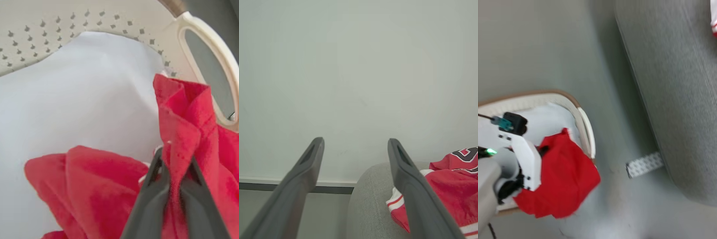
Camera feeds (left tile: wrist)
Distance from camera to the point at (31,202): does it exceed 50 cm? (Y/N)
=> N
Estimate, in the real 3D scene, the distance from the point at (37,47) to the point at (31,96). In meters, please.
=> 0.048 m
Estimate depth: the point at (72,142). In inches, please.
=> 9.5 in
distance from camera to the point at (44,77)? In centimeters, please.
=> 24.6 cm
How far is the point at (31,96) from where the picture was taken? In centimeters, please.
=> 24.0 cm
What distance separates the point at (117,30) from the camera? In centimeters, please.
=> 23.0 cm
